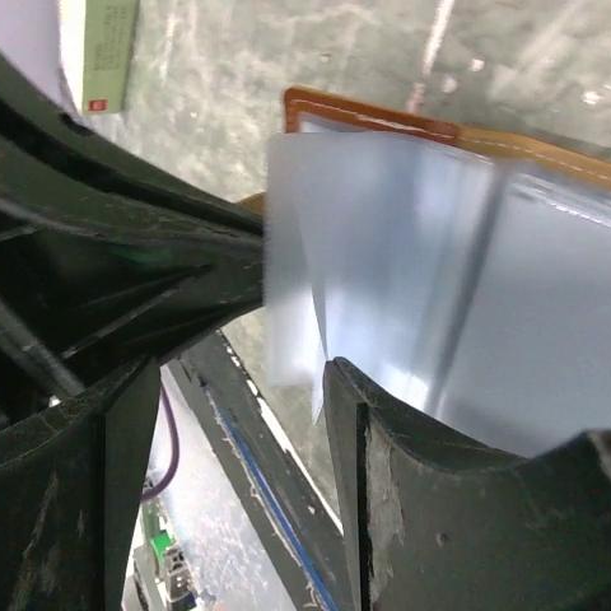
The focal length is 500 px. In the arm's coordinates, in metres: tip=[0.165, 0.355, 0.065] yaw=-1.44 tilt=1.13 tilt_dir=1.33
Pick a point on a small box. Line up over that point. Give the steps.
Small box: pixel (96, 26)
Where the gripper would land: (329, 334)
Gap right in the image ≈ -0.251 m
Gap up in the image ≈ 0.077 m
Image right, in the arm's axes = (cos(yaw), sin(yaw)) = (cos(-1.44), sin(-1.44)) = (0.130, -0.991)
Image up, in the arm's axes = (-sin(yaw), cos(yaw)) = (0.991, 0.130)
Move = gap right * image right + gap up * image up = -0.251 * (0.130, -0.991) + 0.077 * (0.991, 0.130) = (0.044, 0.259) m
Goal = tip + move = (0.165, 0.355) + (0.044, 0.259) = (0.209, 0.614) m
Length of the move = sqrt(0.044^2 + 0.259^2) = 0.263 m
Lined up already (within 0.02 m)? 0.263 >= 0.02, so no
